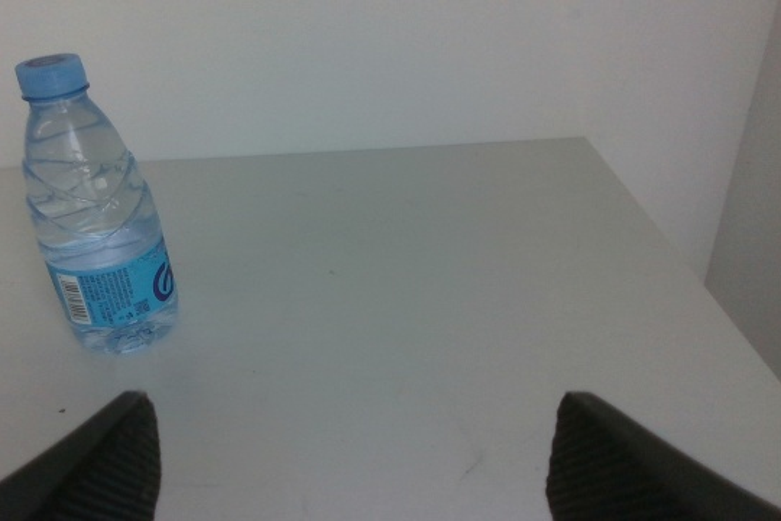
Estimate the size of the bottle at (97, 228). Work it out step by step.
True span ≈ 16.5 cm
Edges: (40, 57), (137, 347)
Span in pixels = sqrt((137 - 40)^2 + (347 - 57)^2) = 306 px
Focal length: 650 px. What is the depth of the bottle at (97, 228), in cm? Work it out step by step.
Distance from the camera = focal length * true span / span in pixels = 650 * 16.5 / 306 = 35.0 cm
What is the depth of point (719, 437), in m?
0.30
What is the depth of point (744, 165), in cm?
63.7
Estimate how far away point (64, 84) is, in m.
0.32
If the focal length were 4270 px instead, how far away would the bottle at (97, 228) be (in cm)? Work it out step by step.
Distance from the camera = focal length * true span / span in pixels = 4270 * 16.5 / 306 = 230.2 cm
